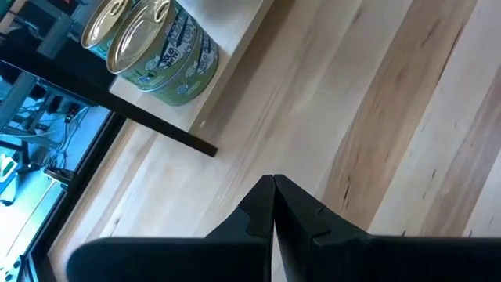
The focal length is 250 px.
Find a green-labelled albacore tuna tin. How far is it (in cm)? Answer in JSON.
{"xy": [186, 84], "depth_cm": 22.9}
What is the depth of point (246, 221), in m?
0.065
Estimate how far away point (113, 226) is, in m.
0.311
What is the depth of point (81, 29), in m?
2.317
